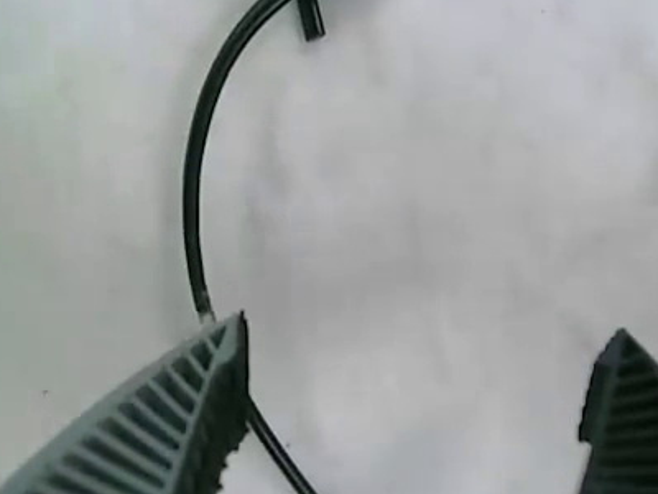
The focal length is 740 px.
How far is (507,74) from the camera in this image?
15.3cm

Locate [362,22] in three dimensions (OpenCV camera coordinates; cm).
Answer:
(0.7, -4.7, 15.6)

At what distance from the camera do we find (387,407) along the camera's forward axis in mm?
158

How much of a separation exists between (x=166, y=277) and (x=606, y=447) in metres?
0.10

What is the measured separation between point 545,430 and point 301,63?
0.09m

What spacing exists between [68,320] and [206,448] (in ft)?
0.25

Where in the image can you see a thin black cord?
(196, 157)

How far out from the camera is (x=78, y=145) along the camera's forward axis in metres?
0.16

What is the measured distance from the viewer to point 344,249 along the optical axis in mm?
158

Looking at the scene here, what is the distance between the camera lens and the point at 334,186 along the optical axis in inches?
6.21

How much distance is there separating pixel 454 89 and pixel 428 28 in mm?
14

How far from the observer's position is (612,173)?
15.2cm

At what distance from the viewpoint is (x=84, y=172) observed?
0.534 feet

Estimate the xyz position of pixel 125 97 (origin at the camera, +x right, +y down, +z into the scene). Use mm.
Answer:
(-45, -33, 161)

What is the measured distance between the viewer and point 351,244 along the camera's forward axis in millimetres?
158
